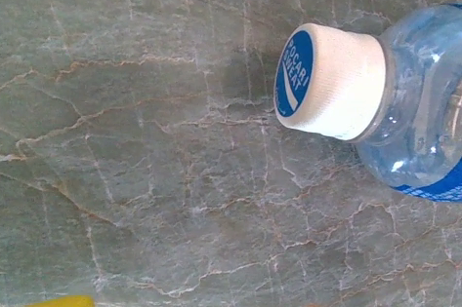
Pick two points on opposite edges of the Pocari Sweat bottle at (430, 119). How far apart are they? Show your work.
True span: about 5.8 cm
Endpoints: (411, 194), (461, 4)
Span in pixels = sqrt((461 - 411)^2 + (194 - 4)^2) = 196 px
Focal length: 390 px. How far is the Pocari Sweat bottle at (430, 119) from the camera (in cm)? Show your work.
Depth = focal length * true span / span in pixels = 390 * 5.8 / 196 = 11.5 cm
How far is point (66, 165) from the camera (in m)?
0.12
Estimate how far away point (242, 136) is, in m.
0.14
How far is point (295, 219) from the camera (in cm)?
15.3
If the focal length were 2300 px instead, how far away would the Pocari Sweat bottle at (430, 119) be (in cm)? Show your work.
Depth = focal length * true span / span in pixels = 2300 * 5.8 / 196 = 68.1 cm
